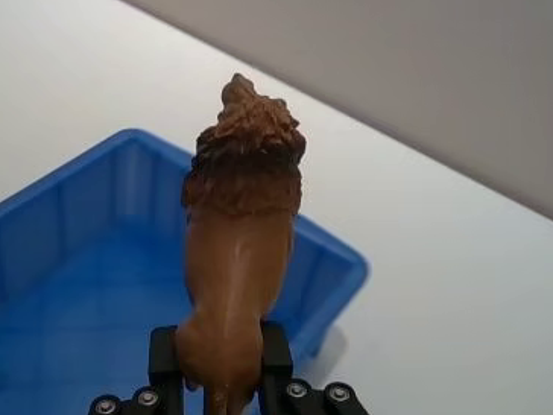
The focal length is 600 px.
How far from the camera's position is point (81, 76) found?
0.545 m

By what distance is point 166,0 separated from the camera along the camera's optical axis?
66.0 centimetres

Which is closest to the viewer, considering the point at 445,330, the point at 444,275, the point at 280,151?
the point at 280,151

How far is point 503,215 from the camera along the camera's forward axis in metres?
0.516

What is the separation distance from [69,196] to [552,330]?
329mm

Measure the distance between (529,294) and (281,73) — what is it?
311 millimetres

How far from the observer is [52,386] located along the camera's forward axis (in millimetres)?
310

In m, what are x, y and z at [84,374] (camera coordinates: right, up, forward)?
(-0.105, -0.092, 0.320)

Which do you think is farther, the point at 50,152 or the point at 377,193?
the point at 377,193

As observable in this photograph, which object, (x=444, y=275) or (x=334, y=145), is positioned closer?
(x=444, y=275)

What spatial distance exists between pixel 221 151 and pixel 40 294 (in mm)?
235

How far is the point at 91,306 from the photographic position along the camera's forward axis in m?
0.352

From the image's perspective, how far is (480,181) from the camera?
1.807ft

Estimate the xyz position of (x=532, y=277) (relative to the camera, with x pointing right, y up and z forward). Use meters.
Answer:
(0.185, -0.051, 0.465)

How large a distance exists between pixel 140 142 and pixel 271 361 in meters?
0.246

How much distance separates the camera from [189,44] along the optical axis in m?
0.630

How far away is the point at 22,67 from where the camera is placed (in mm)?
536

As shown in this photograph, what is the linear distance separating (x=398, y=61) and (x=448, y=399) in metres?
0.295

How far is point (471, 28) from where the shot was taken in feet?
1.609

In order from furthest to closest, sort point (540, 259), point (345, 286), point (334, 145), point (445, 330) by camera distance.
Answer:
point (334, 145)
point (540, 259)
point (445, 330)
point (345, 286)

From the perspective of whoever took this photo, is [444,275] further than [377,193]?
No

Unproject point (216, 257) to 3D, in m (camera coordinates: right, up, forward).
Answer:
(-0.016, -0.013, 0.161)

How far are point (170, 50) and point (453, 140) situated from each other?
29.2cm
